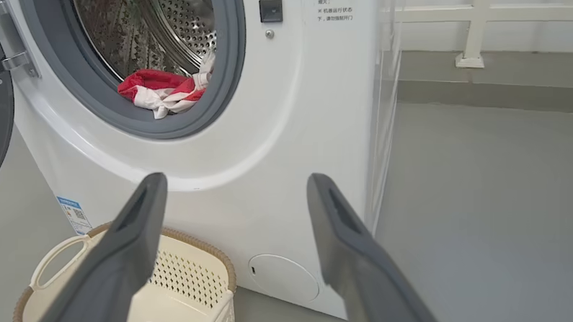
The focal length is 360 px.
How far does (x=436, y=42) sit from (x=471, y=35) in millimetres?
91

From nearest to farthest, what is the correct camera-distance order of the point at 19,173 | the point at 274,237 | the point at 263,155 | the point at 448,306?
1. the point at 263,155
2. the point at 274,237
3. the point at 448,306
4. the point at 19,173

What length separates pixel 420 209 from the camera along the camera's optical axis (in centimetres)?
70.6

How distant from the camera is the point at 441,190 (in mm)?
744

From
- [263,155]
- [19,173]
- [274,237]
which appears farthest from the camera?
[19,173]

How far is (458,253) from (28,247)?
0.81 metres

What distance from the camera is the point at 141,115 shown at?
467 mm

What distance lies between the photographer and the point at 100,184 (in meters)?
0.53

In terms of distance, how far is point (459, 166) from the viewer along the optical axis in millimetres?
803

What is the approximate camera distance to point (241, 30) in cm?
32.7

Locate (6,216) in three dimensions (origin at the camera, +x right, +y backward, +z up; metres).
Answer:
(-0.667, -0.757, -0.140)

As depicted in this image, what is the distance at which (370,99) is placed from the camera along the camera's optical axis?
0.31 metres

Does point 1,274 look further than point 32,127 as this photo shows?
Yes

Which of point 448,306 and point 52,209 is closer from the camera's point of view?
point 448,306

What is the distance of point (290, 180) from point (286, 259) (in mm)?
136

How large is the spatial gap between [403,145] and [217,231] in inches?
21.59

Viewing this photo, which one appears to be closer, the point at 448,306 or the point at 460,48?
the point at 448,306

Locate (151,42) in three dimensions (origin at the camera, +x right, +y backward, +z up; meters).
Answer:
(-0.256, -0.630, 0.227)

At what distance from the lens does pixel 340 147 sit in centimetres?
34.7

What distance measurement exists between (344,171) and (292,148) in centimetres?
5.5

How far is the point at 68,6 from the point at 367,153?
1.417 feet

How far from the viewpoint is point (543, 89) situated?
2.983 feet

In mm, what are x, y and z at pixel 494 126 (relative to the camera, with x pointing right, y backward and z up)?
(488, -921, 85)
